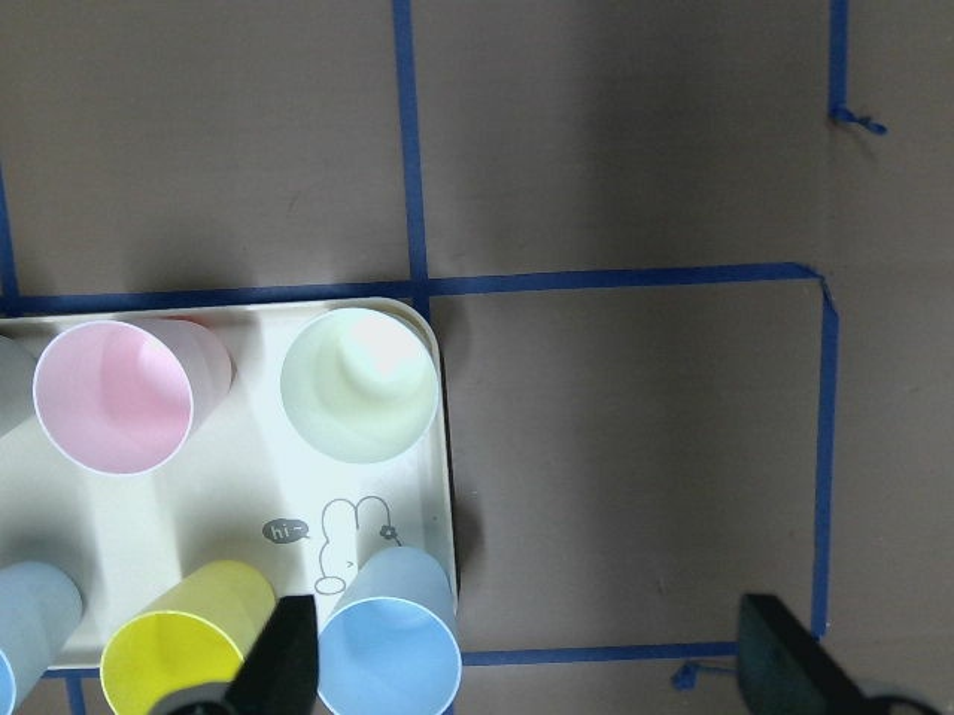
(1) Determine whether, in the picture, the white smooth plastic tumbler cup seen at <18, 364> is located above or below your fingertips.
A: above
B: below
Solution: A
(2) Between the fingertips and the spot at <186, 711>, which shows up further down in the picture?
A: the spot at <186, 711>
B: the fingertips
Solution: A
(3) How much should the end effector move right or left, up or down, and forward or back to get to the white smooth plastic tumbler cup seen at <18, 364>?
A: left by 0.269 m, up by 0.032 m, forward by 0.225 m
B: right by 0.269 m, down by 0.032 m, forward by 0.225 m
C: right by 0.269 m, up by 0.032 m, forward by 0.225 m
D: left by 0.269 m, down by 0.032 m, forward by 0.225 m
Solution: A
